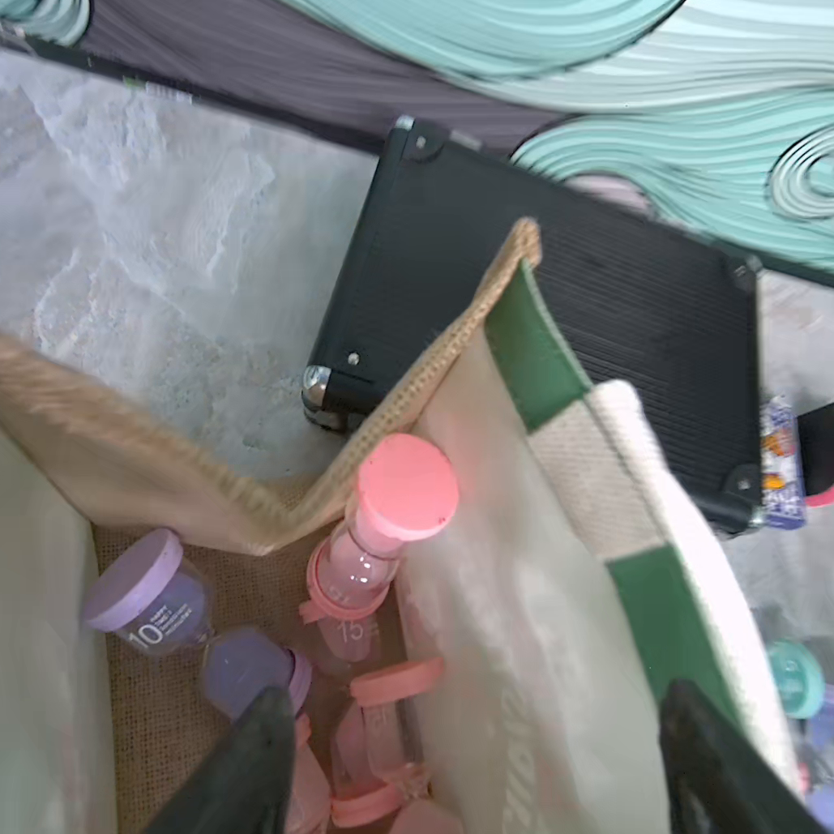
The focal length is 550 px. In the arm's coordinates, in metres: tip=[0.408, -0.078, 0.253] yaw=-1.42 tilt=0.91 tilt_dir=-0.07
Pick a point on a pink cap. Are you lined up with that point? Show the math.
Pink cap: pixel (408, 489)
Where the gripper would land if lowered straight down: (364, 663)
Error right in the image ≈ 0.003 m
Error up in the image ≈ 0.062 m
Image right, in the arm's axes = (cos(yaw), sin(yaw)) = (cos(-1.42), sin(-1.42)) = (0.150, -0.989)
Image up, in the arm's axes = (-sin(yaw), cos(yaw)) = (0.989, 0.150)
Move = error right × image right + error up × image up = 0.003 × (0.150, -0.989) + 0.062 × (0.989, 0.150) = (0.062, 0.006) m
New position = tip + move = (0.408, -0.078) + (0.062, 0.006) = (0.470, -0.072) m
Distance to move = √(0.062² + 0.006²) = 0.062 m
Lined up (within 0.02 m)? 0.062 ≥ 0.02, so no
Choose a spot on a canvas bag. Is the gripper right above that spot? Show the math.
Canvas bag: pixel (41, 415)
Where the gripper would land if lowered straight down: (364, 663)
Error right in the image ≈ -0.089 m
Error up in the image ≈ 0.050 m
Image right, in the arm's axes = (cos(yaw), sin(yaw)) = (cos(-1.42), sin(-1.42)) = (0.150, -0.989)
Image up, in the arm's axes = (-sin(yaw), cos(yaw)) = (0.989, 0.150)
Move = error right × image right + error up × image up = -0.089 × (0.150, -0.989) + 0.050 × (0.989, 0.150) = (0.036, 0.096) m
New position = tip + move = (0.408, -0.078) + (0.036, 0.096) = (0.444, 0.018) m
Distance to move = √(0.036² + 0.096²) = 0.103 m
Lined up (within 0.02 m)? 0.103 ≥ 0.02, so no
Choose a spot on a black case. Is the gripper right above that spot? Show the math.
Black case: pixel (652, 297)
Where the gripper would land if lowered straight down: (364, 663)
Error right in the image ≈ 0.180 m
Error up in the image ≈ 0.219 m
Image right, in the arm's axes = (cos(yaw), sin(yaw)) = (cos(-1.42), sin(-1.42)) = (0.150, -0.989)
Image up, in the arm's axes = (-sin(yaw), cos(yaw)) = (0.989, 0.150)
Move = error right × image right + error up × image up = 0.180 × (0.150, -0.989) + 0.219 × (0.989, 0.150) = (0.244, -0.145) m
New position = tip + move = (0.408, -0.078) + (0.244, -0.145) = (0.652, -0.223) m
Distance to move = √(0.244² + (-0.145)²) = 0.284 m
Lined up (within 0.02 m)? 0.284 ≥ 0.02, so no
